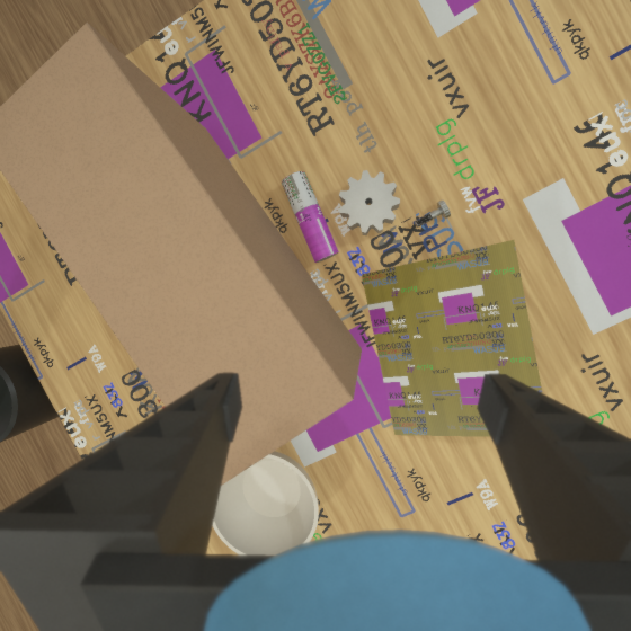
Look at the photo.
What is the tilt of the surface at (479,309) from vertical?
66°.
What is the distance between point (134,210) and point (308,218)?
14.2 centimeters.
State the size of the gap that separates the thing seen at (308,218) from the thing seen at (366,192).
1.3 centimeters.
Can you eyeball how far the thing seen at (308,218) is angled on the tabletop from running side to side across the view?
67°.
